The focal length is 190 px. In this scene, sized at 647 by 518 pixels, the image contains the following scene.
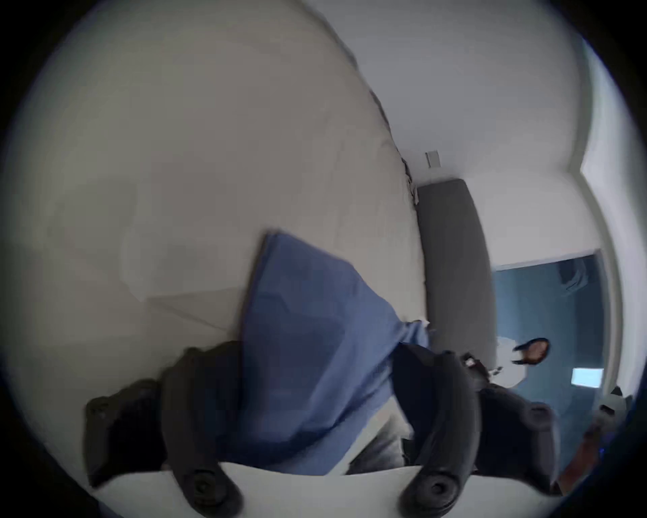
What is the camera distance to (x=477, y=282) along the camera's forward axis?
0.953 metres

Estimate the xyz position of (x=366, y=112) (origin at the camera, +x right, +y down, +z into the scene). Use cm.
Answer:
(13.6, -46.7, 48.0)

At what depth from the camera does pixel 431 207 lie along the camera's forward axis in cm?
135.2

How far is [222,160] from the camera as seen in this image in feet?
0.321

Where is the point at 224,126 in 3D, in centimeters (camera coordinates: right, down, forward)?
(-6.7, -8.9, 9.6)

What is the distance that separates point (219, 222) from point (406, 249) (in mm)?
710

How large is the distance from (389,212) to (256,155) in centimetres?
42.1

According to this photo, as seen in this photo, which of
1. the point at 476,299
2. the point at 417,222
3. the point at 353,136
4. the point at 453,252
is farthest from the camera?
the point at 417,222

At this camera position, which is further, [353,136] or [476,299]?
[476,299]

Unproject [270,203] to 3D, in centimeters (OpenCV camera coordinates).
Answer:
(-3.8, -4.1, 13.2)

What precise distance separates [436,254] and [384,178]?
3.074ft

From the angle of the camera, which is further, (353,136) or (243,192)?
(353,136)

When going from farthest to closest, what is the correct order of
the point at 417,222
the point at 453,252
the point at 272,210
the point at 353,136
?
the point at 417,222 → the point at 453,252 → the point at 353,136 → the point at 272,210

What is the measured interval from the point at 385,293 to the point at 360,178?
8.92 inches

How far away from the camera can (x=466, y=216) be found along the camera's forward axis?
116.1cm

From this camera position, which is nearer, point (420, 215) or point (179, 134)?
point (179, 134)

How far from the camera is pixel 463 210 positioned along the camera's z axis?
118.9cm

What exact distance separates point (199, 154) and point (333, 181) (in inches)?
6.31

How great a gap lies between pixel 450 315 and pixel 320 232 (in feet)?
3.827

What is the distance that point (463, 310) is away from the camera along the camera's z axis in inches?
36.98

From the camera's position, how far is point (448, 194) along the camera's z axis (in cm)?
131.2

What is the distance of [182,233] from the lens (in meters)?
0.078

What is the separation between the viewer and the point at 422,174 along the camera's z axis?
4.572ft
